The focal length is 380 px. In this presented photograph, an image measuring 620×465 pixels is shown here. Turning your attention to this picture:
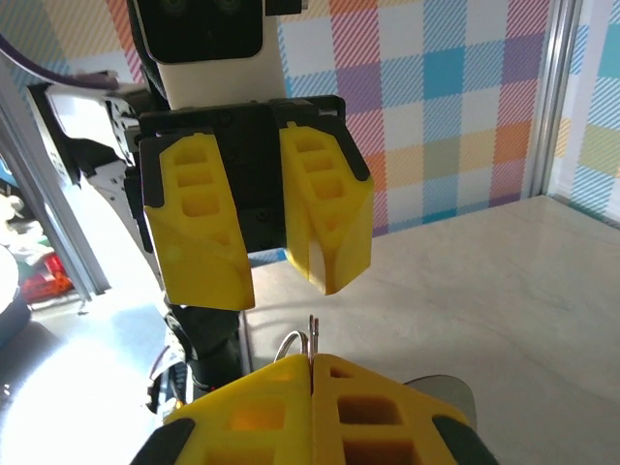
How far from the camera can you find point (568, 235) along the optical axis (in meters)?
0.714

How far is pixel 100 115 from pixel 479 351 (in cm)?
52.6

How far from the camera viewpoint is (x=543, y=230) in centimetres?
74.1

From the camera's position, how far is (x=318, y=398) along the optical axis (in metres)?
0.070

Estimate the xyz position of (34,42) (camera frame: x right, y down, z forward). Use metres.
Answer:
(-0.413, -0.293, 0.575)

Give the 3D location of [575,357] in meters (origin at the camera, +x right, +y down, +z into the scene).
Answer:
(0.346, 0.159, 0.483)

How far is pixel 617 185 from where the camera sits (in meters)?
0.721

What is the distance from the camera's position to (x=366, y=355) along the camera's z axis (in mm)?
537

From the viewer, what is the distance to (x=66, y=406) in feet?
1.750

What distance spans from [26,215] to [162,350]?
749mm

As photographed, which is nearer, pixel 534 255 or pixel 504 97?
pixel 534 255

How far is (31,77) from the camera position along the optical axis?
58.8 centimetres

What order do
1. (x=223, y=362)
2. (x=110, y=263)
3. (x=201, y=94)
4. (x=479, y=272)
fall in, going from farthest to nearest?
1. (x=110, y=263)
2. (x=479, y=272)
3. (x=223, y=362)
4. (x=201, y=94)

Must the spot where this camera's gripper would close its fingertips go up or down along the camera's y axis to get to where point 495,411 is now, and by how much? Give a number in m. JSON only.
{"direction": "down", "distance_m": 0.171}

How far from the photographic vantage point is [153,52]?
151 mm

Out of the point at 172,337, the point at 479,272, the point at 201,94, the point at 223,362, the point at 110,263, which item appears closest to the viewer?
the point at 201,94

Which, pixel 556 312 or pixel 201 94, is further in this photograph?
pixel 556 312

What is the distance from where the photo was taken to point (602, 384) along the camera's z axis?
0.448 meters

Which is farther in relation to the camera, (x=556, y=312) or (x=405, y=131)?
(x=405, y=131)

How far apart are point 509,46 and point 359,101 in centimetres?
32.1

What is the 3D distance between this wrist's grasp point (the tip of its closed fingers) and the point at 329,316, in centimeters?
53.6

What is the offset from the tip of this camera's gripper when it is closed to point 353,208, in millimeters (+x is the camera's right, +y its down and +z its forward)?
(13, -43, 22)

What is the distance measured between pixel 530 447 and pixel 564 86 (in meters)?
0.718

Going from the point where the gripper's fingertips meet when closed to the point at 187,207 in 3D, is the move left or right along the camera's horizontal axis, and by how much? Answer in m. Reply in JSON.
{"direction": "left", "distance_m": 0.037}

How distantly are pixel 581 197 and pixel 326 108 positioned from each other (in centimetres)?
85.4

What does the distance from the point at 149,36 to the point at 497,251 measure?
0.703 meters

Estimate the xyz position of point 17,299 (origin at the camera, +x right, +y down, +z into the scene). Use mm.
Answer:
(-508, 116, 666)
